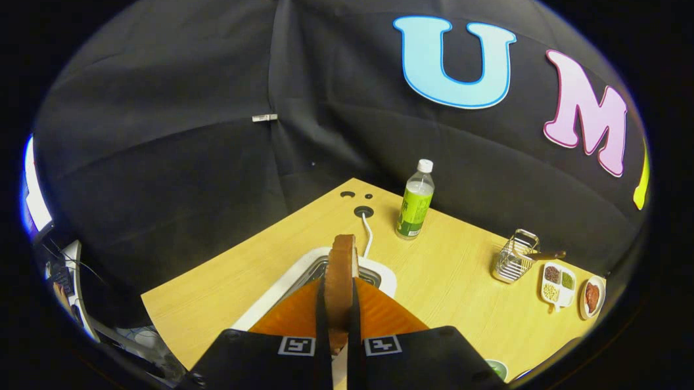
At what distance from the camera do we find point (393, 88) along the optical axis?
57.4 cm

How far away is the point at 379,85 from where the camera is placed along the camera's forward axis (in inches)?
23.30

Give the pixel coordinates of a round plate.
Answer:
(591, 296)

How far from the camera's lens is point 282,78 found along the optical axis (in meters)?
0.761

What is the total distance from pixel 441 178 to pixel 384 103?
0.324m

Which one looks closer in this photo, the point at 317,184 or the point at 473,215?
the point at 473,215

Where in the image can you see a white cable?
[367,235]

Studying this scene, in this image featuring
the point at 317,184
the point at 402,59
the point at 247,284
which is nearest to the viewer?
the point at 247,284

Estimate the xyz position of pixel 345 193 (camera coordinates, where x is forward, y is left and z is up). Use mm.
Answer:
(712, 5, 6)

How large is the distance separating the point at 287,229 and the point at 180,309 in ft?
1.200

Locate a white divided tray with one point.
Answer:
(558, 284)

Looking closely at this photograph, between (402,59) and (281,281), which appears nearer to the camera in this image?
(281,281)

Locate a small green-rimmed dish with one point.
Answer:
(497, 368)

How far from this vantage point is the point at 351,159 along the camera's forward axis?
82.6 cm

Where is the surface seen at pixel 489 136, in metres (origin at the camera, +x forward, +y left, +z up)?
(0.468, -0.387, 0.181)

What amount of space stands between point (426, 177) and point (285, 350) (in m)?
0.443

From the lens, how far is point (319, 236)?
521 mm

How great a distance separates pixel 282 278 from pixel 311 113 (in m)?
0.776

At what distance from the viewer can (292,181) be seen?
100.5cm

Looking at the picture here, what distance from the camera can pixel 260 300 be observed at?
7.50 inches

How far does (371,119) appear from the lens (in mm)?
680

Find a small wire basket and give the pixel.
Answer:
[513,257]

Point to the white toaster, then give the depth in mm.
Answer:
(377, 274), 230 mm
